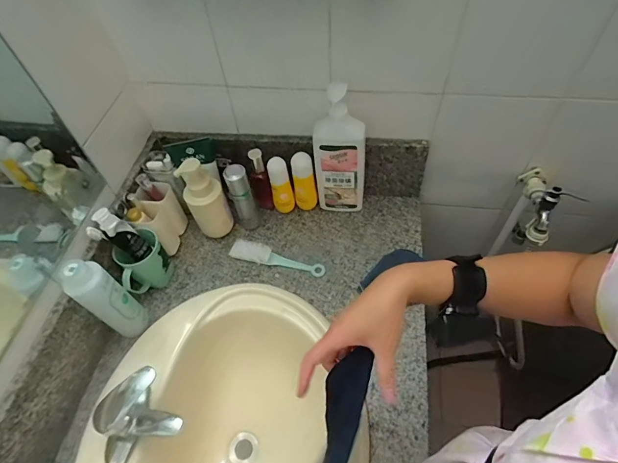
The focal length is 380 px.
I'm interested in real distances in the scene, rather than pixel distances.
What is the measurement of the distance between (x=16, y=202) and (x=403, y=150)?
0.877 metres

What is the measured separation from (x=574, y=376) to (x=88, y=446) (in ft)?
2.873

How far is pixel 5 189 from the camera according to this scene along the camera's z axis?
0.896 metres

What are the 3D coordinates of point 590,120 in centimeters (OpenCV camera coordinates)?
(48.9, -19.3, 66.0)

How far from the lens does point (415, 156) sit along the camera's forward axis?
0.740 meters

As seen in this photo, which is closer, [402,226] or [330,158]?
[330,158]

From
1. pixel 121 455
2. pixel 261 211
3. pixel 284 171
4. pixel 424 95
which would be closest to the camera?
pixel 121 455

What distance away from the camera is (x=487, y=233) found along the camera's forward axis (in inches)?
34.60

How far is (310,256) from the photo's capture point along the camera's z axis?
774 mm

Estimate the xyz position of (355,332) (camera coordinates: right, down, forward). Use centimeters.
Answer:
(4.8, 10.4, 39.2)

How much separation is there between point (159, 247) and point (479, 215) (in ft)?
2.236

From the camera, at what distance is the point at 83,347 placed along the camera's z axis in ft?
2.085

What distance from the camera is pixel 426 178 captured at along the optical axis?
2.628 feet

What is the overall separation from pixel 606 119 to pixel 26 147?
110.7 cm

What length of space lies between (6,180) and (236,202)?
590 mm

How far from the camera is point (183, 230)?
81.3 centimetres

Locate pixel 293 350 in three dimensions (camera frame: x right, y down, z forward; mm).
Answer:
(-28, 213, 680)

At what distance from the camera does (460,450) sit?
18.01 inches

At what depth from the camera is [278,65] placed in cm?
66.2

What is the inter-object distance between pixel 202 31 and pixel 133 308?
18.76 inches

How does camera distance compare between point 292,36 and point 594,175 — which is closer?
point 292,36

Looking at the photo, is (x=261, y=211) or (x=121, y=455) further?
(x=261, y=211)

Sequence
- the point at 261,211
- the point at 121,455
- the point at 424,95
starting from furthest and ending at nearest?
the point at 261,211, the point at 424,95, the point at 121,455
